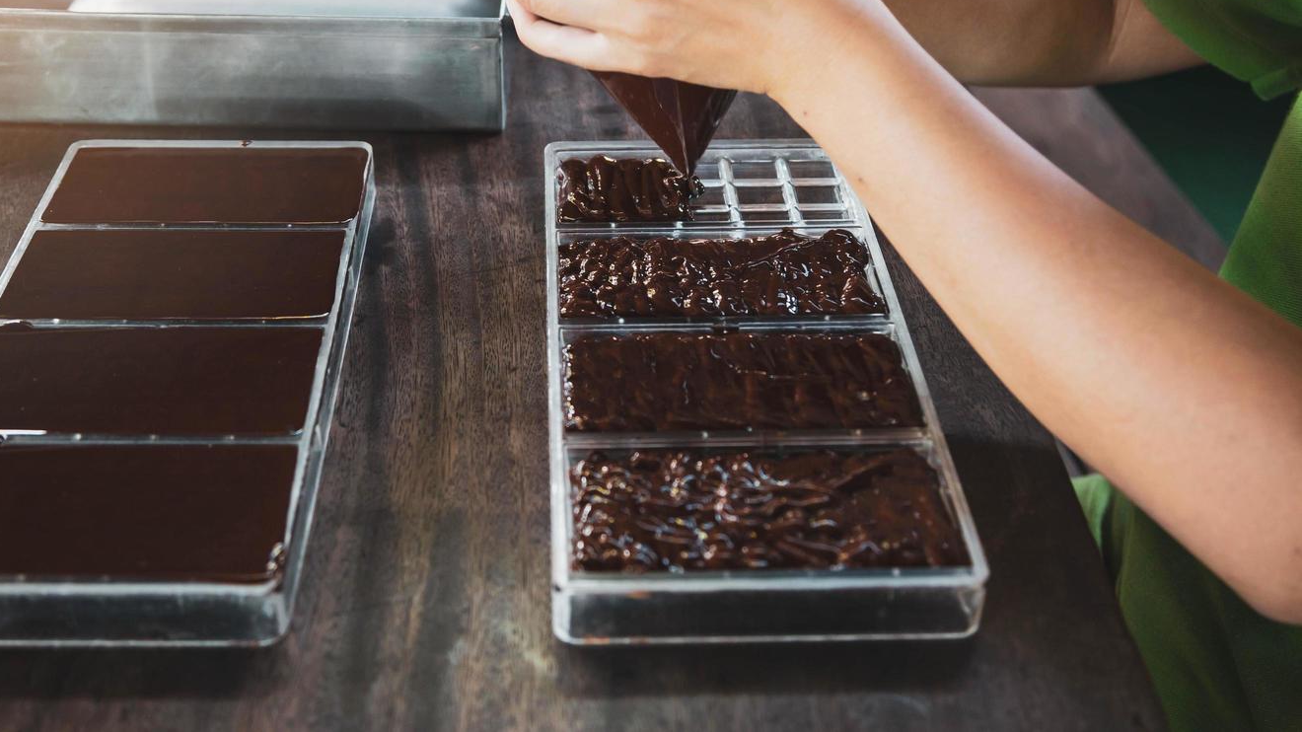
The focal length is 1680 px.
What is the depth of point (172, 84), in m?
0.734
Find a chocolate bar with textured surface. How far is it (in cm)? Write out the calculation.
Location: (759, 510)
Opposite edges: (573, 510), (953, 519)
Size in pixels = √((953 - 573)² + (519 - 510)²) = 380 px
Real size ≈ 12.2 cm
Distance from the camera = focal length × real size / size in pixels = 1680 × 12.2 / 380 = 53.9 cm
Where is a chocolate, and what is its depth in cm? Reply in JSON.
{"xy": [96, 510], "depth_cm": 53.6}
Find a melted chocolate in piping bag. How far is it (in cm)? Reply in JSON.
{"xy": [650, 95], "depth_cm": 60.4}
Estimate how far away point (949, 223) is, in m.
0.543
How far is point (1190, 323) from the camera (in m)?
0.520
